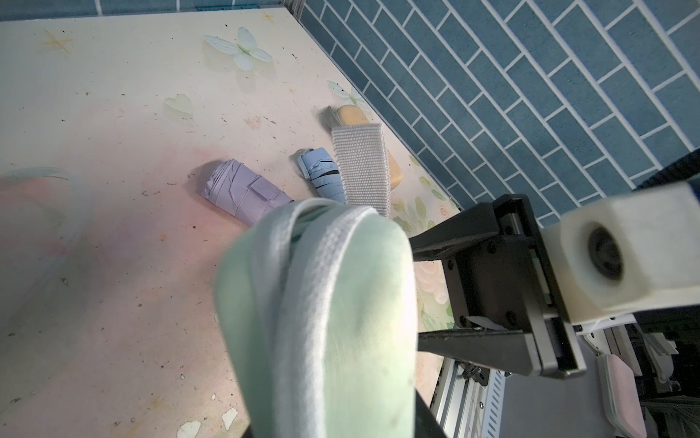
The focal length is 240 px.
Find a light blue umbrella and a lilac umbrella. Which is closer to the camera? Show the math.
Light blue umbrella: at (322, 179), depth ≈ 38.3 cm
Lilac umbrella: at (242, 193), depth ≈ 30.1 cm
Compare the depths: 30.1 < 38.3
Answer: lilac umbrella
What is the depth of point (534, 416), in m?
0.42
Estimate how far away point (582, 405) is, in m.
0.49
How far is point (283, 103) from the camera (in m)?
0.45
